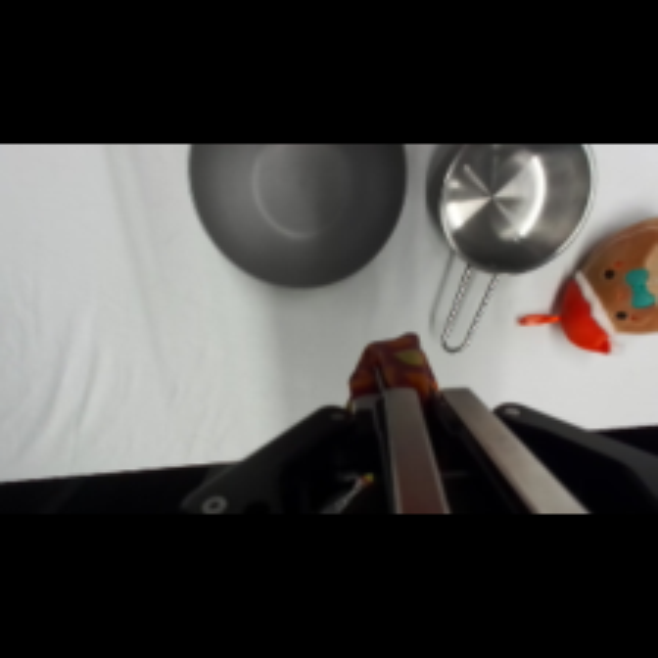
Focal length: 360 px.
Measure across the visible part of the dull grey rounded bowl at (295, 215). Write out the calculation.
Physical size ≈ 16.7 cm
Edges: (201, 215), (398, 215)
Size in the image = 398 − 201 = 197 px
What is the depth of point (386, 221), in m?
0.314
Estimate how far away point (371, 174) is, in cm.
33.0
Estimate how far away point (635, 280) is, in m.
0.310
